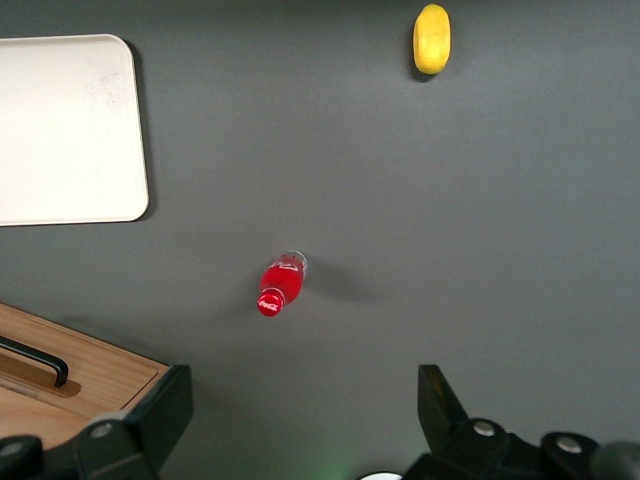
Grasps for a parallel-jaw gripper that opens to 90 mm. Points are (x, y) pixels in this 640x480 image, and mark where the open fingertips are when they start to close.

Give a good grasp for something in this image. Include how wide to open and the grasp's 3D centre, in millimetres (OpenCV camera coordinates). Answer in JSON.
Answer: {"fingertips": [[254, 287], [292, 306]], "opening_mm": 49, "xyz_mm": [-59, 65, 444]}

